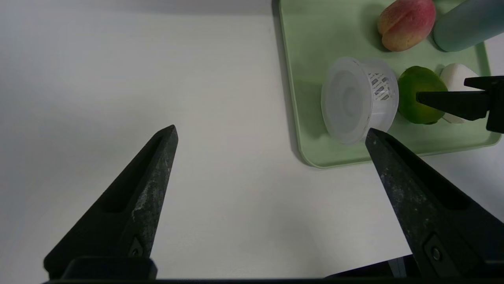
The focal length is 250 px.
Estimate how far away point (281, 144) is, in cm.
34.2
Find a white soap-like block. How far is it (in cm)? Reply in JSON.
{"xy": [455, 72], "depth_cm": 40.1}
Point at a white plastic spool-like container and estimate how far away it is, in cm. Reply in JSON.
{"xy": [359, 101], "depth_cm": 27.9}
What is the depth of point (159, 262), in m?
0.287
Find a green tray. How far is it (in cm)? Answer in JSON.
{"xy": [329, 30], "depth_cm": 38.3}
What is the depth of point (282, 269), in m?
0.320
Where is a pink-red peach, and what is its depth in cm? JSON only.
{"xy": [406, 20], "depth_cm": 34.4}
